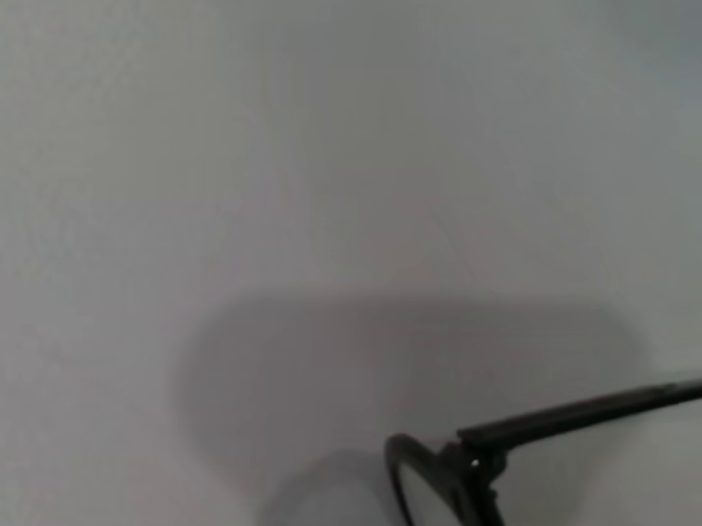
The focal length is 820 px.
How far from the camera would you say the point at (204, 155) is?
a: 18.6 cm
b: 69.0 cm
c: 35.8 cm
a: 18.6 cm
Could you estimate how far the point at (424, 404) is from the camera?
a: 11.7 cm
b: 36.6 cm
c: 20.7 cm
c: 20.7 cm
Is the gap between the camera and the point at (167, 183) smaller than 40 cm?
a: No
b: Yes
b: Yes
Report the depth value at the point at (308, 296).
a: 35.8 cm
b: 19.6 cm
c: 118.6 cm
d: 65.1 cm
b: 19.6 cm
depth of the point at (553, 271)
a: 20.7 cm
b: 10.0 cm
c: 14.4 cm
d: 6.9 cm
a: 20.7 cm
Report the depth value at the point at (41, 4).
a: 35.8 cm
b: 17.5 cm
b: 17.5 cm
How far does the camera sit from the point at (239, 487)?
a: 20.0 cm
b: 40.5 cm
a: 20.0 cm
